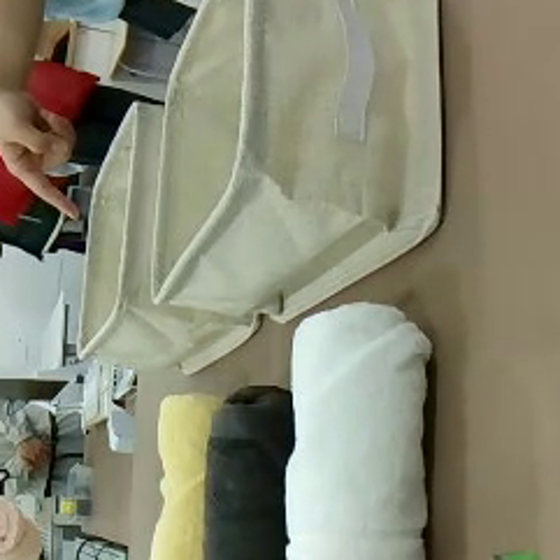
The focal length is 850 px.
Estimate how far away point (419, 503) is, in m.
0.464
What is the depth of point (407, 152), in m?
0.507
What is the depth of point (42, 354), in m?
4.806
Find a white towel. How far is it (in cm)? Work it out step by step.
Location: (356, 482)
Edge pixels: (285, 488), (426, 496)
Apparent size = sqrt((426 - 285)**2 + (496 - 488)**2) = 141 px
True size ~ 8.0 cm
Depth = focal length * true size / apparent size = 850 * 8.0 / 141 = 48.2 cm
